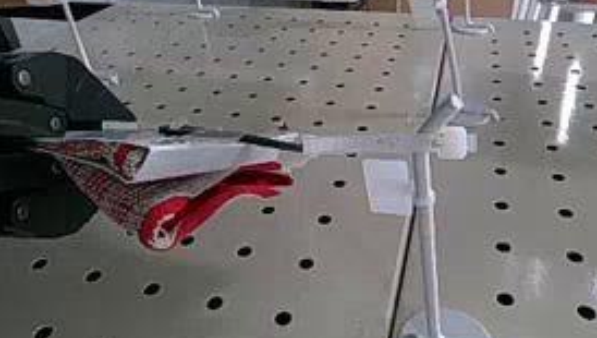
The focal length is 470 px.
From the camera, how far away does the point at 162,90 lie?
0.363 meters

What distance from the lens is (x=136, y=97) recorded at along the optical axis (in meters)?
0.356

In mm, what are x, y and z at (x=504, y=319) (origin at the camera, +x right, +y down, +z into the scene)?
(77, 56, 176)

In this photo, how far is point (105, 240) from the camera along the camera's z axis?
0.757 ft

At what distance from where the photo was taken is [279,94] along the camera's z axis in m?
0.341

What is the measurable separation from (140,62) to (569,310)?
369 mm

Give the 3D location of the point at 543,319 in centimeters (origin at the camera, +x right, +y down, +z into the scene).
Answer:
(9.2, 5.6, 17.4)

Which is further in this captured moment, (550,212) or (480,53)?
(480,53)

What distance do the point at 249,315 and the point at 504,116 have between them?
0.206 meters

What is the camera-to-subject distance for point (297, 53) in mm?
406

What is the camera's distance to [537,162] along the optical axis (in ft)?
0.833

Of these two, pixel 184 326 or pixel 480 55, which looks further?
pixel 480 55

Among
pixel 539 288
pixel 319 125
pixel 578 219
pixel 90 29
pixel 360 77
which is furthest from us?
pixel 90 29

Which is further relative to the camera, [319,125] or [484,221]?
[319,125]

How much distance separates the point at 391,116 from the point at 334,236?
11.5 cm

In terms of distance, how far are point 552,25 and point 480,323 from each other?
0.358m

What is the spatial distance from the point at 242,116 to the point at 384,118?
3.71 inches

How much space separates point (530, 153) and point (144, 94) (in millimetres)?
269

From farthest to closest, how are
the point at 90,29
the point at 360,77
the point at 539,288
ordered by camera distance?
the point at 90,29 > the point at 360,77 > the point at 539,288

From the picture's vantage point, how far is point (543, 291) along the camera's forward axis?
18.4 centimetres

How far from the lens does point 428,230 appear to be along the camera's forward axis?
0.438ft

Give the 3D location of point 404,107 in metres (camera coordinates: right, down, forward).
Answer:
(0.072, -0.042, 0.316)

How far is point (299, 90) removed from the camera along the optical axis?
1.138ft
